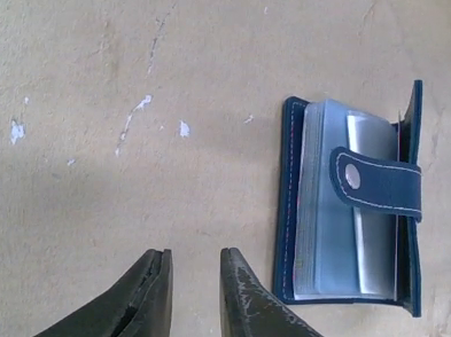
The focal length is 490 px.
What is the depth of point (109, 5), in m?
0.205
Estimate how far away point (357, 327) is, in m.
0.272
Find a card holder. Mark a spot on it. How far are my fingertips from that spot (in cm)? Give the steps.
Where the fingertips would meet: pixel (194, 260), depth ≈ 14.8 cm
Card holder: pixel (333, 264), depth ≈ 24.0 cm
Ahead = object depth - fingertip depth = 24.0 - 14.8 = 9.2 cm
Right of the fingertips ≈ 6.2 cm
Down from the fingertips ≈ 1.8 cm
Straight-line distance = sqrt(ahead^2 + right^2 + down^2) = sqrt(9.2^2 + 6.2^2 + 1.8^2) = 11.2 cm
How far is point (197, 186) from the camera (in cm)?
22.3
